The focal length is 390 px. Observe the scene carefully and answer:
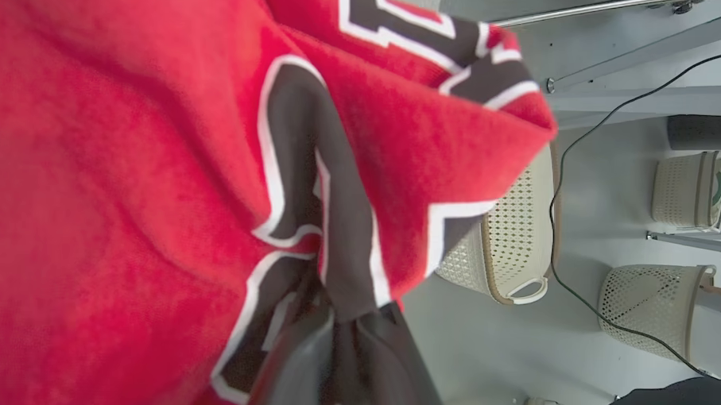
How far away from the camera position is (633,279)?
1.522 m

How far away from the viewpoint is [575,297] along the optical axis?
144.2 cm

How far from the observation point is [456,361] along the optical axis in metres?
1.018

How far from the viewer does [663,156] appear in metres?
1.744

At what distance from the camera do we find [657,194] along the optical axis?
5.665 feet

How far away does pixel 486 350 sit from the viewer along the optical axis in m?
1.093

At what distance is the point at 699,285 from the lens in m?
1.327

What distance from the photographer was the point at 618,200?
152.0 centimetres

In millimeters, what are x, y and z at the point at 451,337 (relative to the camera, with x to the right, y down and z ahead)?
(228, 341, 974)

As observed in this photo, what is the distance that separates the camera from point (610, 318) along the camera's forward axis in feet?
5.020
